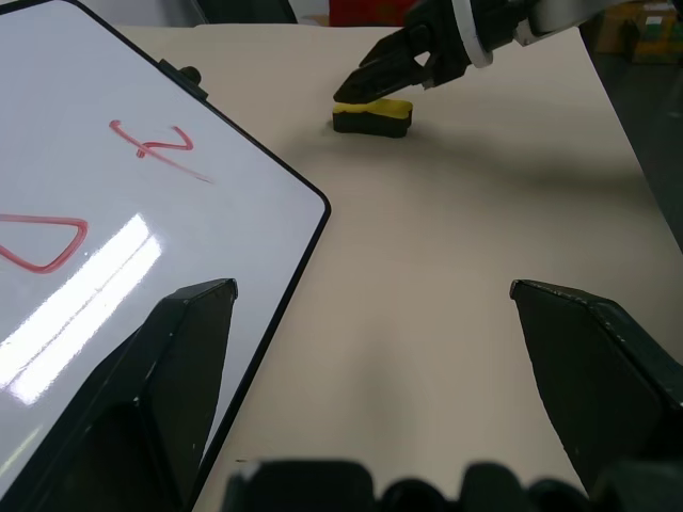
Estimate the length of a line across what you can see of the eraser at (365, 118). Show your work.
Actual span ≈ 6.6 cm
Endpoints: (333, 118), (411, 118)
Span in pixels = 411 − 333 = 78 px
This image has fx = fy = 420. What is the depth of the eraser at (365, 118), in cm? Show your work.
Depth = focal length × actual span / span in pixels = 420 × 6.6 / 78 = 35.5 cm
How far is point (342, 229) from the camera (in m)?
0.269
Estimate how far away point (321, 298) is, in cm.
22.9
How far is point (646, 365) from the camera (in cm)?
6.1
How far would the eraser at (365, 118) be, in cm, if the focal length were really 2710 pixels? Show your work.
Depth = focal length × actual span / span in pixels = 2710 × 6.6 / 78 = 229.3 cm
